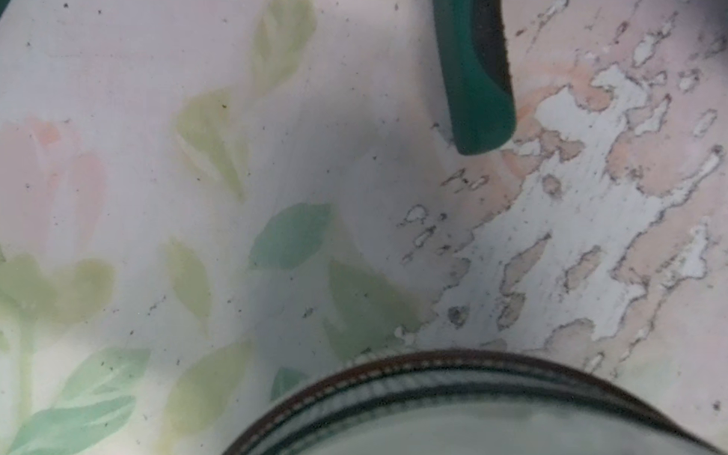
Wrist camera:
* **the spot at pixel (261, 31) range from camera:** 5.7 inches
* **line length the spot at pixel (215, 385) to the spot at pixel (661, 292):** 5.1 inches
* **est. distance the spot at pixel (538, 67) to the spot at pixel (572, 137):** 0.8 inches
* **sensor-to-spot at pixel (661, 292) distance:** 6.4 inches
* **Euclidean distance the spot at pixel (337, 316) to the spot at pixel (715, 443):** 4.4 inches
